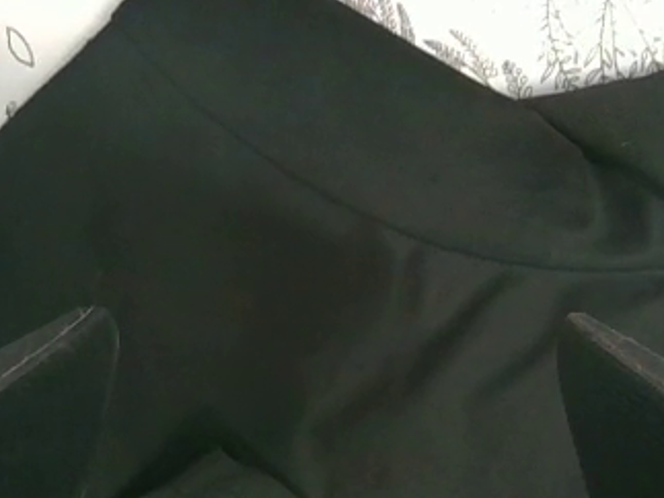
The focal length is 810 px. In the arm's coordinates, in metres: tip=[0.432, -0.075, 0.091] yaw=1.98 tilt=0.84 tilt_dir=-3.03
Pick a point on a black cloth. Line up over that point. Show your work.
Black cloth: pixel (338, 243)
Spot straight below the gripper: (253, 279)
Gap right in the picture: about 0.023 m
Gap up in the picture: about 0.010 m
Picture right, in the arm's axes = (cos(yaw), sin(yaw)) = (cos(1.98), sin(1.98)) = (-0.398, 0.917)
Picture up, in the arm's axes = (-sin(yaw), cos(yaw)) = (-0.917, -0.398)
Move = gap right * picture right + gap up * picture up = 0.023 * (-0.398, 0.917) + 0.010 * (-0.917, -0.398) = (-0.018, 0.017) m
New position = tip + move = (0.432, -0.075) + (-0.018, 0.017) = (0.414, -0.058) m
Length of the move = sqrt((-0.018)^2 + 0.017^2) = 0.025 m
Already lined up (within 0.02 m)? 0.025 >= 0.02, so no
